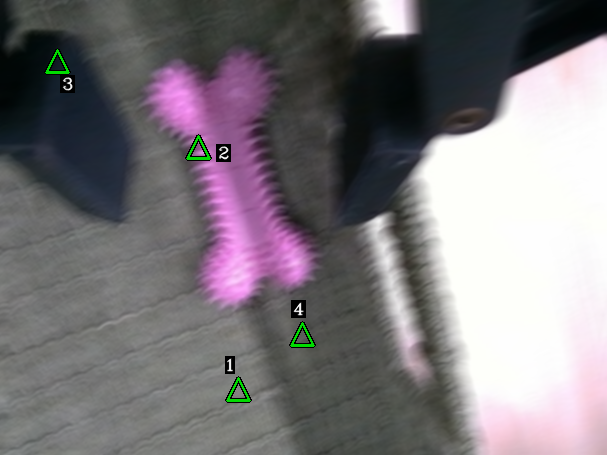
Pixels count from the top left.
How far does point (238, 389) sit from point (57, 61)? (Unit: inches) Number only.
8.1
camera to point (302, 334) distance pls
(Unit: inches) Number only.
9.4
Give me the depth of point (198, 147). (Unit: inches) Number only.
7.4
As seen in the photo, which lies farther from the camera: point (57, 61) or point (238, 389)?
point (238, 389)
